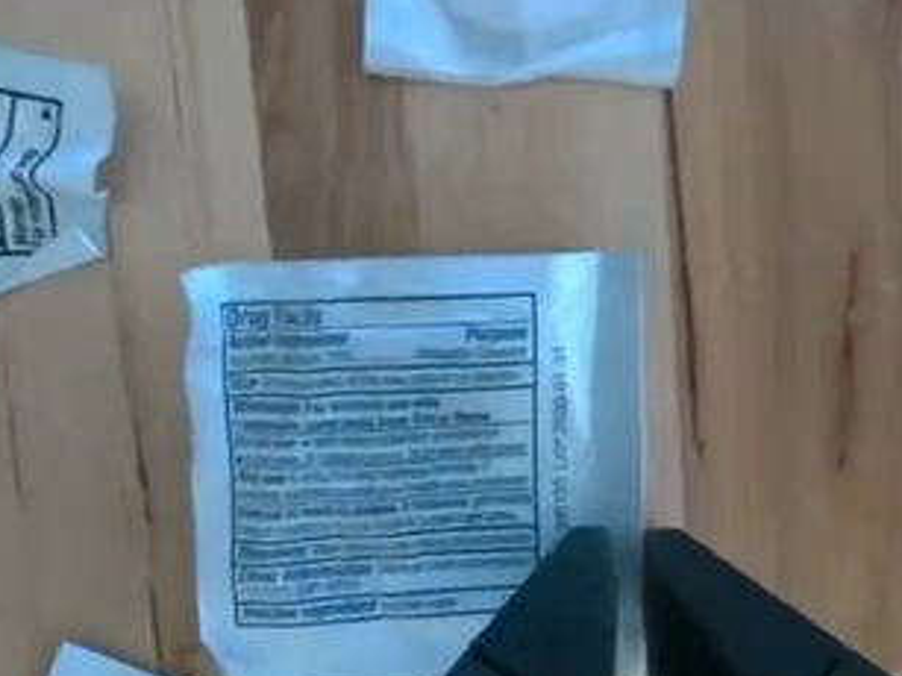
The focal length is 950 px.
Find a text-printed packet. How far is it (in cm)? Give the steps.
Position in the image: (406, 471)
Opposite edges: (192, 485), (639, 470)
Size in the image = √((639 - 192)² + (485 - 470)²) = 447 px
True size ≈ 4.7 cm
Depth = focal length · true size / size in the image = 950 · 4.7 / 447 = 10.0 cm
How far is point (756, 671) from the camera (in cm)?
7.0
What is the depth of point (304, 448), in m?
0.099
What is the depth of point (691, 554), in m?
0.097
